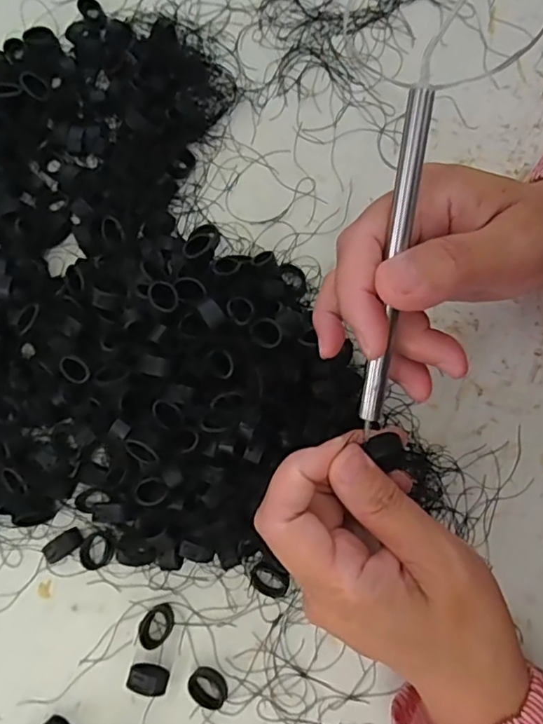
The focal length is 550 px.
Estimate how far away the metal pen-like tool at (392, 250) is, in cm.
20.4
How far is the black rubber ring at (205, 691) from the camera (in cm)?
28.4
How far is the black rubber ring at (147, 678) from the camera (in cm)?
28.2
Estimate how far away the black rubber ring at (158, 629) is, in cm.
29.2
